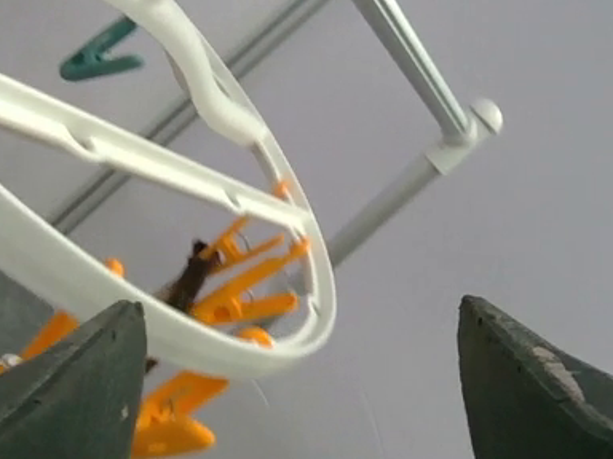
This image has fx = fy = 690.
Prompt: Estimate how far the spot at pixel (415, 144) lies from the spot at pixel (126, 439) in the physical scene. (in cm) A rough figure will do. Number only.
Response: 77

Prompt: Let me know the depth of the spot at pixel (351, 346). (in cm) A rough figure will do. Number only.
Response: 87

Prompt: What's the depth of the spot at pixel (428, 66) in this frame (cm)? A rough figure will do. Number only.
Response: 43

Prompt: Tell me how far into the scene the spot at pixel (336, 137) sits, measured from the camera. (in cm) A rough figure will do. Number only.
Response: 90

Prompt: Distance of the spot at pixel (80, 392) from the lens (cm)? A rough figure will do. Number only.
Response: 10

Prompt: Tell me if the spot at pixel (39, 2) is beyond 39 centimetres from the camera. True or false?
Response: True

